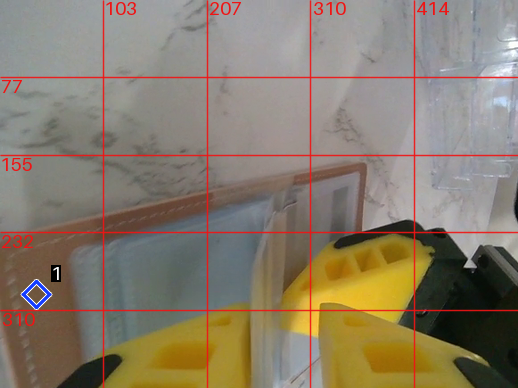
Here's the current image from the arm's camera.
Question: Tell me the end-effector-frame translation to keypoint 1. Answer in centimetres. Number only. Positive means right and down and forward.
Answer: (-5.6, -1.9, -1.1)

